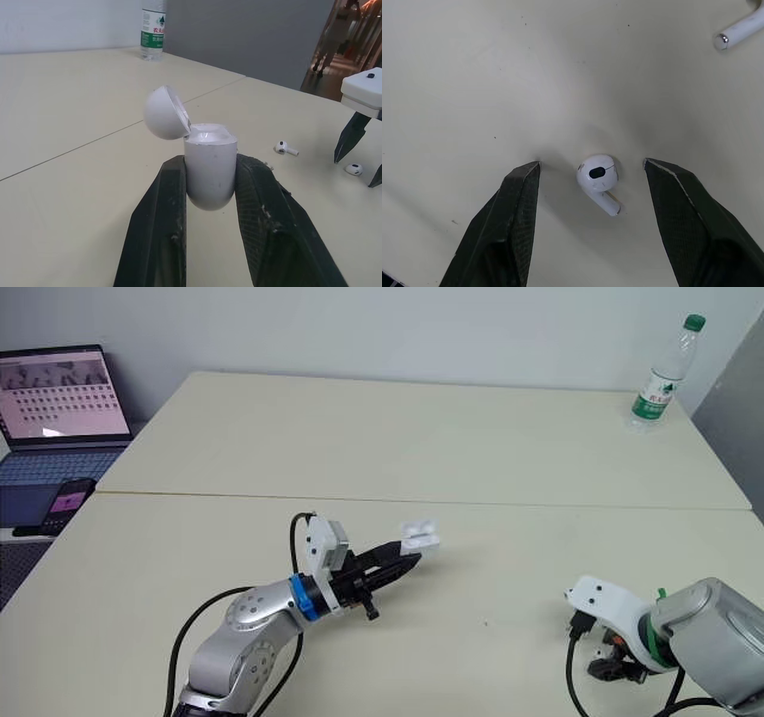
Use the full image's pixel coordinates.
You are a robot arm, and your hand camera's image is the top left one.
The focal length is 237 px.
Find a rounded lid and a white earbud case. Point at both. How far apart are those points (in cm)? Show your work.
Rounded lid: at (164, 113), depth: about 8.2 cm
White earbud case: at (208, 167), depth: about 8.1 cm
Offset across the image: about 2.4 cm
Depth offset = 8.2 - 8.1 = 0.1 cm
Distance = sqrt(offset across the image^2 + depth offset^2) = sqrt(2.4^2 + 0.1^2) = 2.4 cm
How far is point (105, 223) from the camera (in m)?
0.178
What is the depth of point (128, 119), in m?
0.327
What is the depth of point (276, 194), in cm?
6.7
